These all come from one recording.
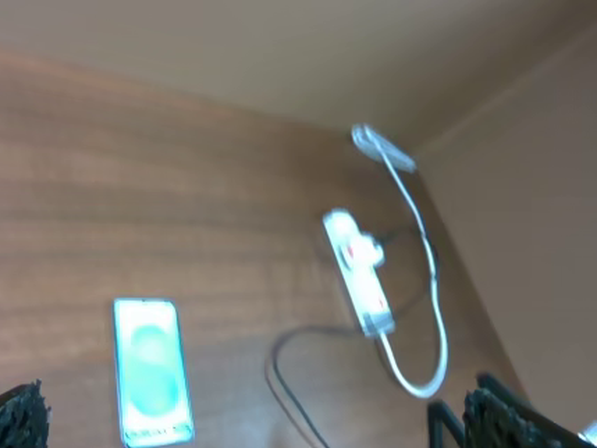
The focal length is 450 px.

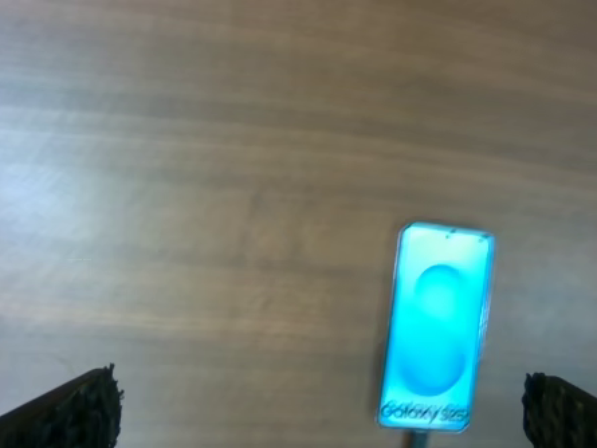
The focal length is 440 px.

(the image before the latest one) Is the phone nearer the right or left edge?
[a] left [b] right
[a] left
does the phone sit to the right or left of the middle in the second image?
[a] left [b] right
[b] right
